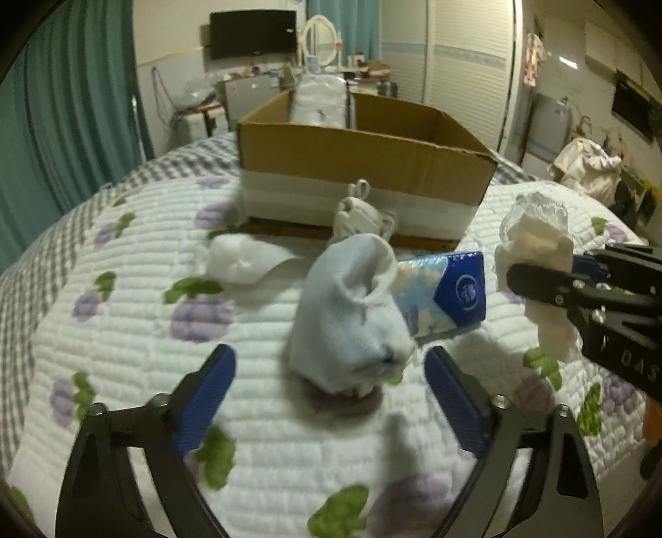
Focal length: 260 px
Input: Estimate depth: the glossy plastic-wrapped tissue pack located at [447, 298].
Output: Roughly 154 mm
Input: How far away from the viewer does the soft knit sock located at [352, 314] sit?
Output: Roughly 113 mm
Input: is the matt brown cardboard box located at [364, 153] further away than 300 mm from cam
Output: No
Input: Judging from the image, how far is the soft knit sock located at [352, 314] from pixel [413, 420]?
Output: Roughly 74 mm
